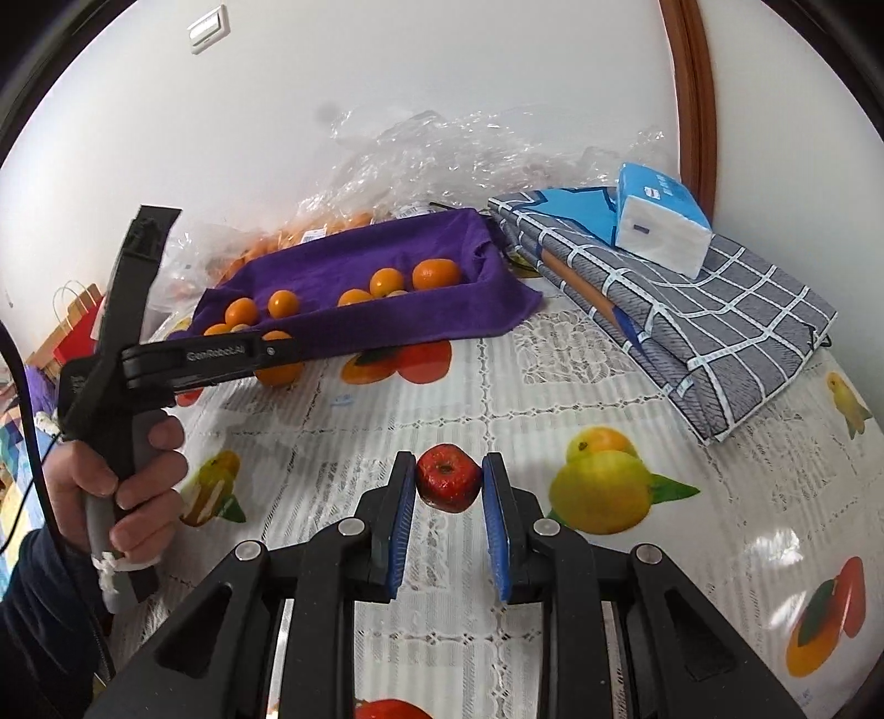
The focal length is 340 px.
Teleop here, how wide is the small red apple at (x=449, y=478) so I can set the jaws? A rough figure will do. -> 2 cm
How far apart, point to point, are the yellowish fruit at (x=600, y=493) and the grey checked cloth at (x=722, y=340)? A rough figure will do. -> 13 cm
